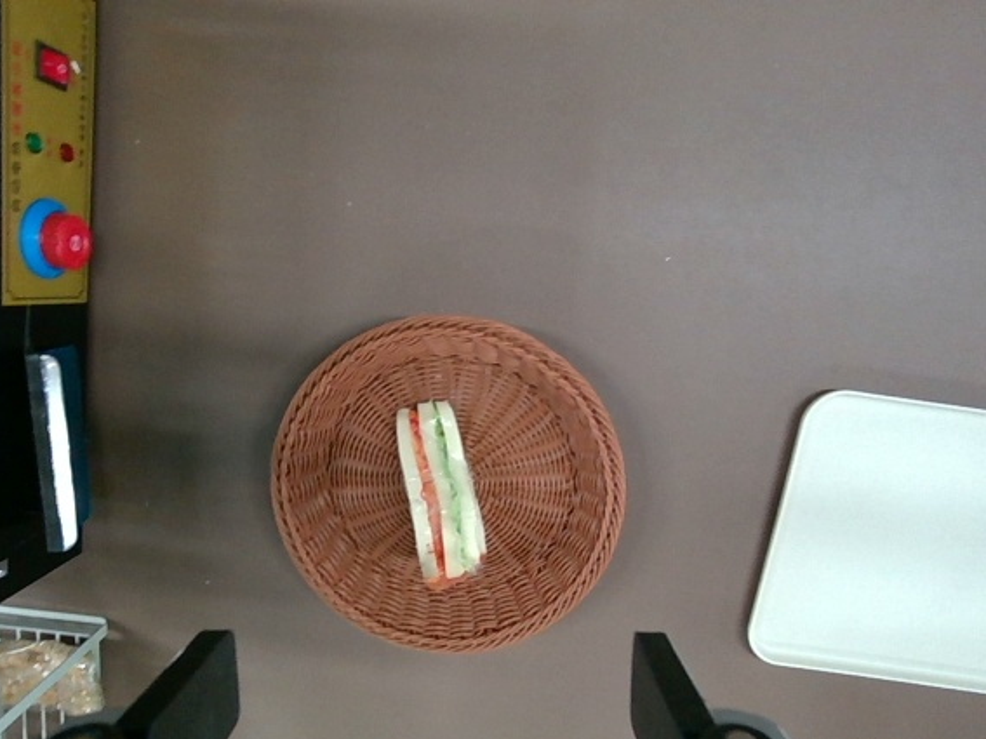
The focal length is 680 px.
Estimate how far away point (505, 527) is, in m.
0.608
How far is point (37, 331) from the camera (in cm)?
50.0
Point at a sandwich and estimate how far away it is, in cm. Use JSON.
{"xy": [437, 492], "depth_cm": 52.2}
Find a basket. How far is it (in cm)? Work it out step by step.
Location: (320, 524)
Opposite edges: (272, 484), (625, 484)
Apparent span = 625 - 272 = 353 px
True span ≈ 29.4 cm
Distance = focal length · true span / apparent span = 680 · 29.4 / 353 = 56.6 cm
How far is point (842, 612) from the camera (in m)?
0.622
